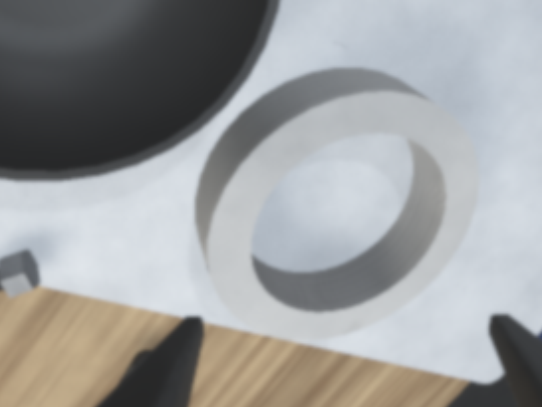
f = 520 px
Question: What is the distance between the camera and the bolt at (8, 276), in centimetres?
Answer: 16.7 centimetres

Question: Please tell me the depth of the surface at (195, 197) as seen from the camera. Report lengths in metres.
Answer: 0.184 metres

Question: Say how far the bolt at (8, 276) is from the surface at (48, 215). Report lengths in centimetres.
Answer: 2.1 centimetres

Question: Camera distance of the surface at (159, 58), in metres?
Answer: 0.145 metres

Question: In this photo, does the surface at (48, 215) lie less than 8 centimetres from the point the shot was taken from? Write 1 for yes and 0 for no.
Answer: 0

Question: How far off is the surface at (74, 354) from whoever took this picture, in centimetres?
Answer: 21.0 centimetres

